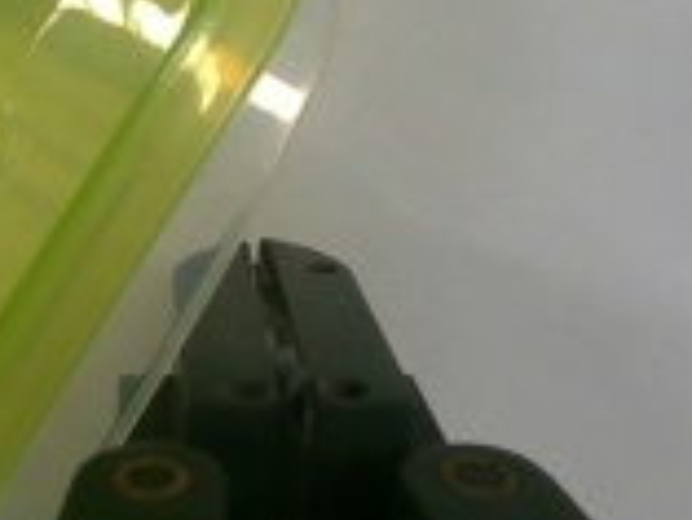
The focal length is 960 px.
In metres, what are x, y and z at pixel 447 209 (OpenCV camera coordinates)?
(0.013, -0.007, 0.132)

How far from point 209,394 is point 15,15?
2.38 inches

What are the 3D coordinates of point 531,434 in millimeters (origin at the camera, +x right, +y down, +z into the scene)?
(23, 23, 130)

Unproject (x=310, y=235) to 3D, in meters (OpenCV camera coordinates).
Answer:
(-0.005, -0.003, 0.125)

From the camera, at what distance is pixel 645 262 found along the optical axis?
0.441ft

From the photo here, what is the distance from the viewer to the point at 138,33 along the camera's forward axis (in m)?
0.113

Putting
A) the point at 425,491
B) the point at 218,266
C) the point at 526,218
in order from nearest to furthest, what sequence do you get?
the point at 425,491
the point at 218,266
the point at 526,218

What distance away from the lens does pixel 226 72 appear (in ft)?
0.367

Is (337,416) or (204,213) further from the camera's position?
(204,213)

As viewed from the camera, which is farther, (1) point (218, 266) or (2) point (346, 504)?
(1) point (218, 266)

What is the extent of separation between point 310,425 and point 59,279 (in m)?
0.044

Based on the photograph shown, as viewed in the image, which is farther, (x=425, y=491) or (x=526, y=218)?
(x=526, y=218)

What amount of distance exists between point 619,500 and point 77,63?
88 millimetres

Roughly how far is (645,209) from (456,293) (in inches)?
1.08

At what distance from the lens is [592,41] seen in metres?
0.137

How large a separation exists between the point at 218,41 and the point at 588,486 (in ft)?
0.242

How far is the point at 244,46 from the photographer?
11.3 cm

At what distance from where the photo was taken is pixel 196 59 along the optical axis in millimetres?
112

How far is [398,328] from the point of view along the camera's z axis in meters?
0.130

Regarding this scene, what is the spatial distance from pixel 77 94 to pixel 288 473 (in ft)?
0.186

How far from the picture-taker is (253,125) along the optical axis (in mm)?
112

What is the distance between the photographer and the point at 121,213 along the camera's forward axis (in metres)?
0.110

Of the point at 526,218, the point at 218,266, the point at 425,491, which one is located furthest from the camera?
the point at 526,218
